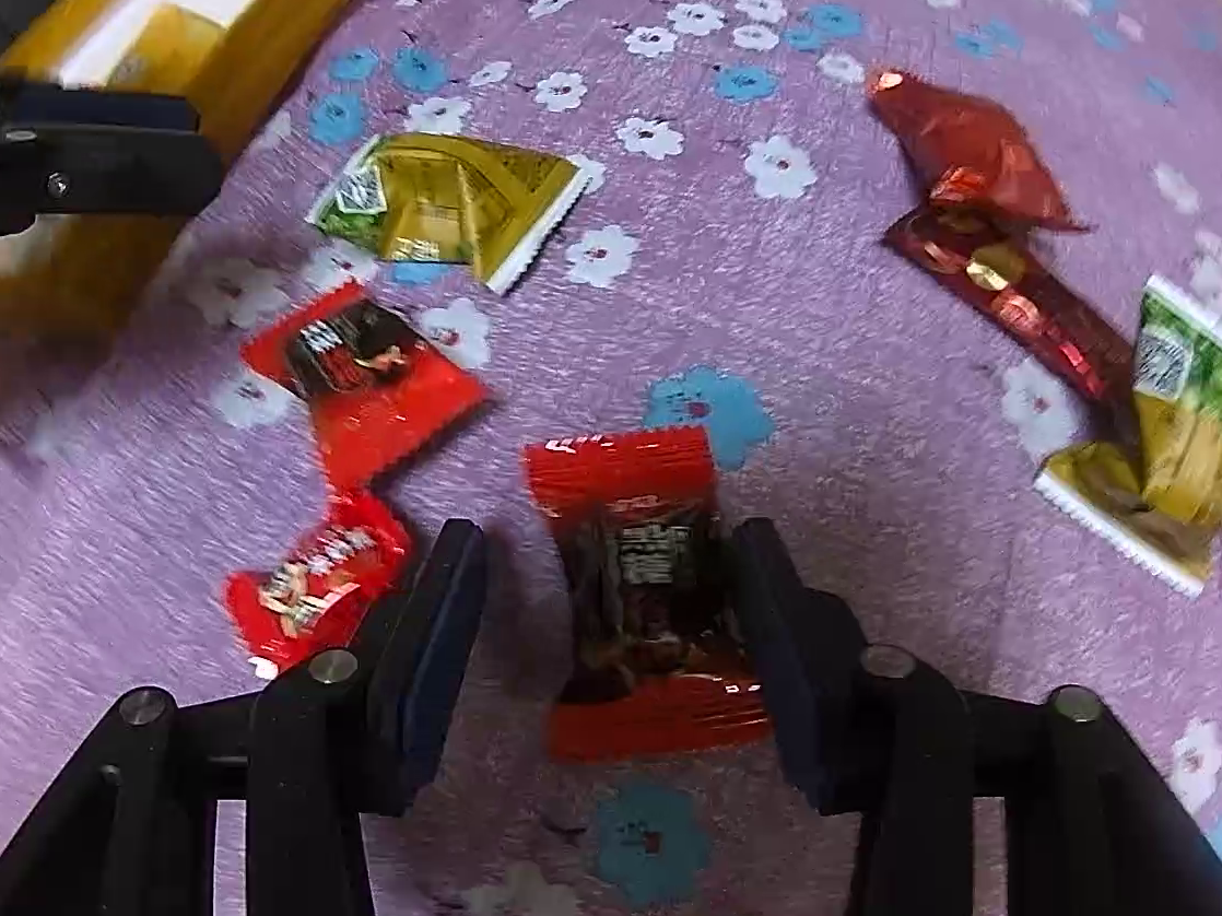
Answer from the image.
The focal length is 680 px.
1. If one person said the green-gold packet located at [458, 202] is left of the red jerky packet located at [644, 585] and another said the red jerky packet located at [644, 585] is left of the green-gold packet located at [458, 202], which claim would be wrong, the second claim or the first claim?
The second claim.
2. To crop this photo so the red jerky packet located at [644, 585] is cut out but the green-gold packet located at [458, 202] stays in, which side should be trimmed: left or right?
Right.
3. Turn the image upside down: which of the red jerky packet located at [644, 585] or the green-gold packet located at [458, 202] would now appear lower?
The green-gold packet.
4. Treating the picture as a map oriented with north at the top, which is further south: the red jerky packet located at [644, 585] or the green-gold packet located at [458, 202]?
The red jerky packet.
